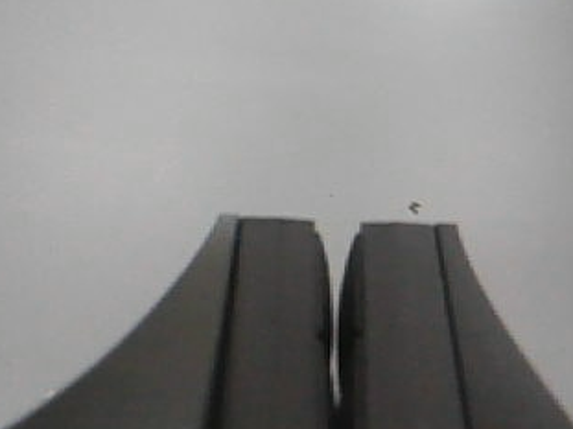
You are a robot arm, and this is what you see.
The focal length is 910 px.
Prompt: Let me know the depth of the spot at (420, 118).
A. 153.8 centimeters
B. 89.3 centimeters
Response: A

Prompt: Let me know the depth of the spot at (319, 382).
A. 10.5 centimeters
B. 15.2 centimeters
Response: A

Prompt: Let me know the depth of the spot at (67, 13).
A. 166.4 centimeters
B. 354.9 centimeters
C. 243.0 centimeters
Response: A

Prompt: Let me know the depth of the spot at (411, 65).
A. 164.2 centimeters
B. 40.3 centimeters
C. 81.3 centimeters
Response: A

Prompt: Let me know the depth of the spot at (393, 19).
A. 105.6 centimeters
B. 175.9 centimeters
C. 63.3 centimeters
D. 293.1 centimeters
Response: B

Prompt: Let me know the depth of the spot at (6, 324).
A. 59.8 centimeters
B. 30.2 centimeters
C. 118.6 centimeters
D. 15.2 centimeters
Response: C

